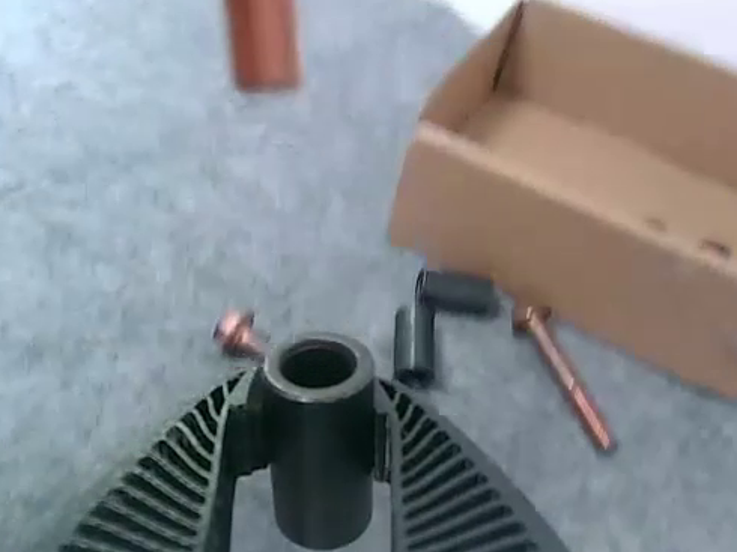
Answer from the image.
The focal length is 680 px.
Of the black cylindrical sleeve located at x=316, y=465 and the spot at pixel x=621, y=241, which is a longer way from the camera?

the spot at pixel x=621, y=241

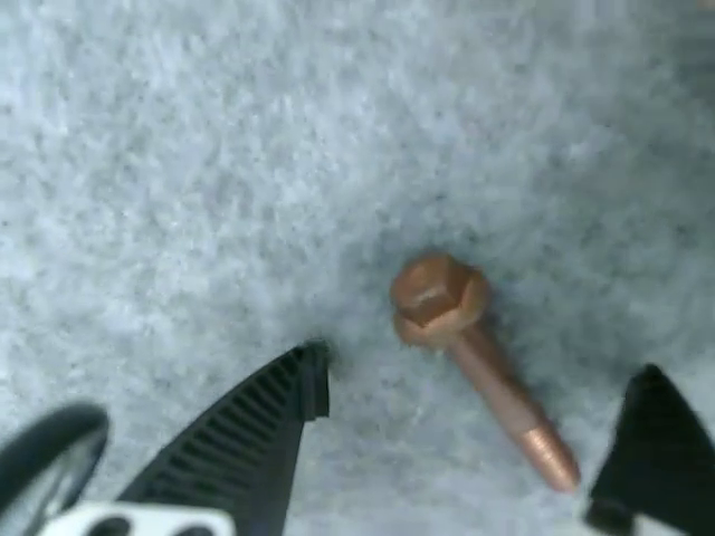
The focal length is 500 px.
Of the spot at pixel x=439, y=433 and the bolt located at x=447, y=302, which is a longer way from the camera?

the spot at pixel x=439, y=433

